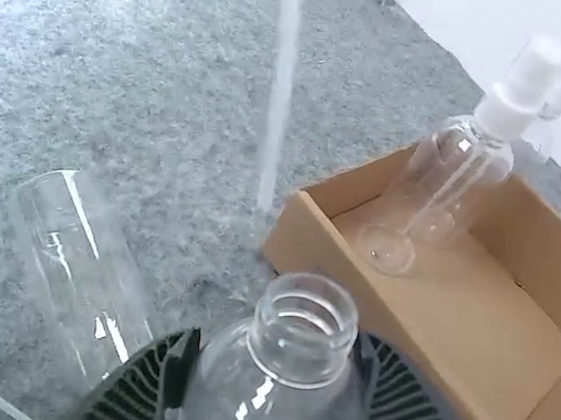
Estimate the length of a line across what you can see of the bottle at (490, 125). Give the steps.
Actual span ≈ 14.5 cm
Edge pixels: (376, 268), (557, 43)
Span in the image = √((557 − 376)² + (268 − 43)²) = 289 px
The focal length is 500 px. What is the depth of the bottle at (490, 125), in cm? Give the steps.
Depth = focal length × actual span ÷ span in the image = 500 × 14.5 ÷ 289 = 25.1 cm
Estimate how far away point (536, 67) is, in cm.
19.6
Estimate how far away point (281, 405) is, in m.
0.11
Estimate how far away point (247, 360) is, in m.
0.12
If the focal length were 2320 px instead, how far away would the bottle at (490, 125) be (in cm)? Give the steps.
Depth = focal length × actual span ÷ span in the image = 2320 × 14.5 ÷ 289 = 116.4 cm
